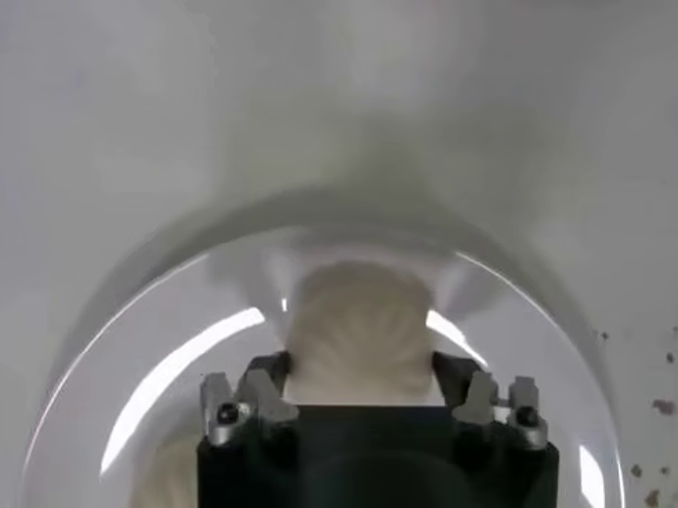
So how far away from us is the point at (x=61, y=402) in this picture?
218 millimeters
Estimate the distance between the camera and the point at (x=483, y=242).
260 millimeters
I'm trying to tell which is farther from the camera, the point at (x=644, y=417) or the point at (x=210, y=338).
The point at (x=644, y=417)
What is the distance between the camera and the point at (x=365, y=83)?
252 millimeters
